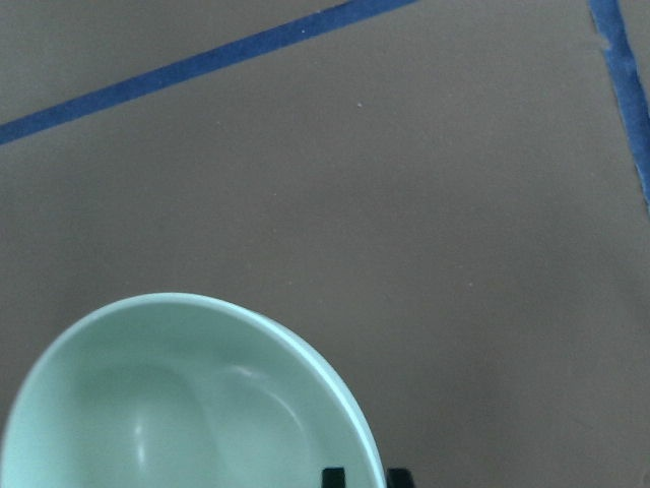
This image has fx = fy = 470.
Prompt: distance from camera to the spot at pixel 169,131? Use a full sentence.
Response: By my estimate, the spot at pixel 169,131 is 8.6 inches from the camera.

Prompt: distance from camera to the spot at pixel 605,363? Use a full sentence.
Response: By my estimate, the spot at pixel 605,363 is 6.9 inches from the camera.

Prompt: distance from camera to the spot at pixel 630,397? Use a full sentence.
Response: By my estimate, the spot at pixel 630,397 is 6.8 inches from the camera.

Prompt: distance from camera to the spot at pixel 450,353? Use a full sentence.
Response: By my estimate, the spot at pixel 450,353 is 7.4 inches from the camera.

Prompt: distance from camera to the spot at pixel 33,132? Use a full sentence.
Response: By my estimate, the spot at pixel 33,132 is 9.3 inches from the camera.

Prompt: distance from camera to the spot at pixel 560,15? Use a full sentence.
Response: By my estimate, the spot at pixel 560,15 is 7.2 inches from the camera.

Prompt: I'd like to know the distance between the spot at pixel 169,131 and the spot at pixel 2,411. Use a full sentence.
Response: The spot at pixel 2,411 lies at a distance from the spot at pixel 169,131 of about 6.5 inches.

Prompt: Please report the distance between the lens and the spot at pixel 2,411. Use a full sentence.
Response: The camera is separated from the spot at pixel 2,411 by 9.3 inches.

